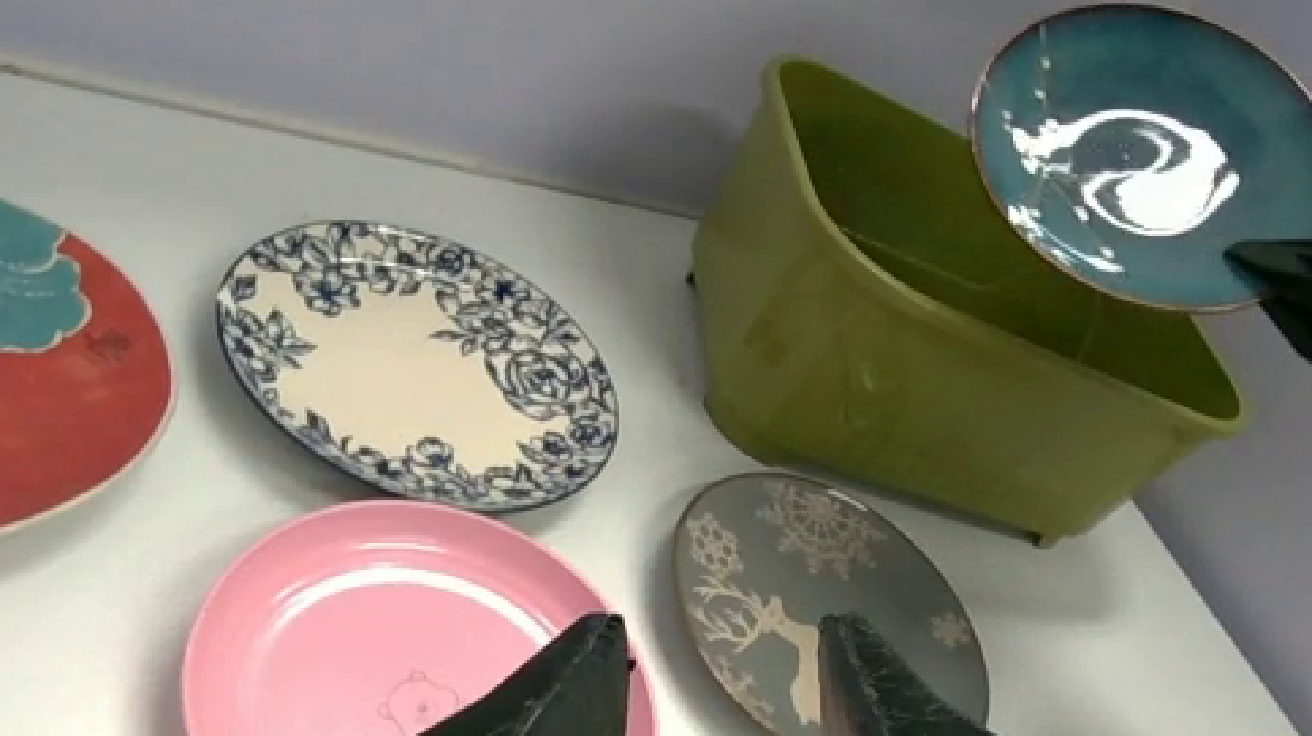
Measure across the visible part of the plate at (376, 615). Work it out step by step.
Physical span ≈ 16.9 cm
Edge pixels: (185, 723), (521, 533)
Span in pixels = √((521 − 185)² + (723 − 533)²) = 386 px
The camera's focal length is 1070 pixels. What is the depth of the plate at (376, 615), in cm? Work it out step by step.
Distance from the camera = focal length × physical span / span in pixels = 1070 × 16.9 / 386 = 46.8 cm
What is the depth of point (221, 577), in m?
0.425
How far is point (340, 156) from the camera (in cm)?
67.5
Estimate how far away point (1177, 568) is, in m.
0.905
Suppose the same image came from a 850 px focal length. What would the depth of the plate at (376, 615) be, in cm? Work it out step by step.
Distance from the camera = focal length × physical span / span in pixels = 850 × 16.9 / 386 = 37.2 cm
